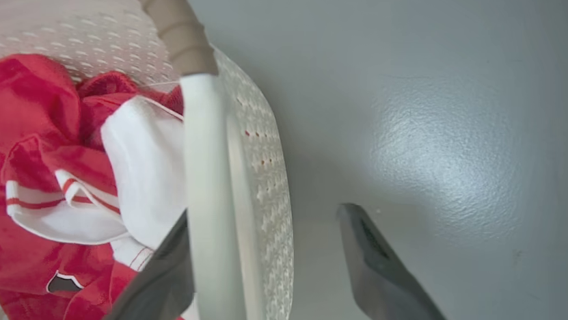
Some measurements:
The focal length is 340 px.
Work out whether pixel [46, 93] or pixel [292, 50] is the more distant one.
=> Pixel [292, 50].
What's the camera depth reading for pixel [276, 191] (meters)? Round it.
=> 0.18 m.
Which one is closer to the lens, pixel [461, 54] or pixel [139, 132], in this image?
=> Pixel [139, 132].
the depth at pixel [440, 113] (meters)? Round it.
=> 0.20 m.
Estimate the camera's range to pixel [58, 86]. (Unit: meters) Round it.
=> 0.18 m.
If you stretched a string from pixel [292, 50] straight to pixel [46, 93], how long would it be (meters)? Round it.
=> 0.15 m.
